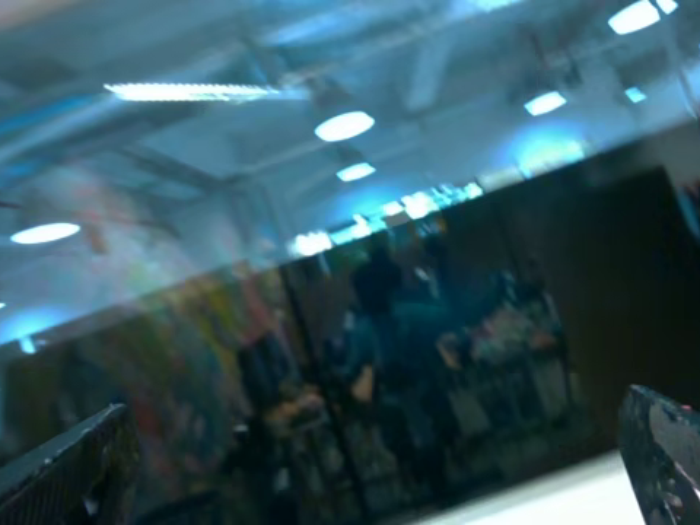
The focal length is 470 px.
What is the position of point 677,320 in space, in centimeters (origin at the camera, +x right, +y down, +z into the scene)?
(49.9, 8.8, 69.6)

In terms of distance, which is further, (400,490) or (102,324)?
(102,324)

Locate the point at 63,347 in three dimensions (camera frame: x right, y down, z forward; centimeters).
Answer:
(-47.1, 14.1, 79.4)

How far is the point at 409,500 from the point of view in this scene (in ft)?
2.424

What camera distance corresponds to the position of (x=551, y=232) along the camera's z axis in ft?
2.451

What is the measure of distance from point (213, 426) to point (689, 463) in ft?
2.597

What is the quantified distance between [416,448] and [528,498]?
0.177 metres

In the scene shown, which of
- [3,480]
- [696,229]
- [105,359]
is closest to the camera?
[3,480]

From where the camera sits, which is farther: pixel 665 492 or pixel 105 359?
pixel 105 359

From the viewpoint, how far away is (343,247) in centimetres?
80.7

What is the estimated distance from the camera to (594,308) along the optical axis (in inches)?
28.35

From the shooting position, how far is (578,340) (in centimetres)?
72.2

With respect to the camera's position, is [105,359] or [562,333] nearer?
[562,333]

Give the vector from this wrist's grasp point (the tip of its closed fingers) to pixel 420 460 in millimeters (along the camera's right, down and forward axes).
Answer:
(110, 278, 650)

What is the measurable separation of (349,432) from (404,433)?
0.089 m

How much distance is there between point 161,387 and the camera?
2.581 feet

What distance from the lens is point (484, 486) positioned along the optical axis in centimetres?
72.6

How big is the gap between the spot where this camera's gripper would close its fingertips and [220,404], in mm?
749

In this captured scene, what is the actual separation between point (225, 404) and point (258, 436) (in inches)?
2.99

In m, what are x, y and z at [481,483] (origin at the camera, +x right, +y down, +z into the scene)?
(0.206, 0.344, 0.727)

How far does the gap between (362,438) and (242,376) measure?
0.723ft

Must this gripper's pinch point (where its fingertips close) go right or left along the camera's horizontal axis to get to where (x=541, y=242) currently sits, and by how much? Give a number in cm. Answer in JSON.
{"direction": "right", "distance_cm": 30.6}

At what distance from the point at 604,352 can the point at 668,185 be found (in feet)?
0.919

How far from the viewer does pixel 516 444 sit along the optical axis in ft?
2.388

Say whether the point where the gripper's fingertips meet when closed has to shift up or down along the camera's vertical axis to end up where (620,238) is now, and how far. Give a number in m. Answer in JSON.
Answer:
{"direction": "up", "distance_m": 0.072}

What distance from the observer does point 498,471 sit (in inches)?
28.61

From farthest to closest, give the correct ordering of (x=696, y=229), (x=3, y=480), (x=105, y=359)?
1. (x=105, y=359)
2. (x=696, y=229)
3. (x=3, y=480)
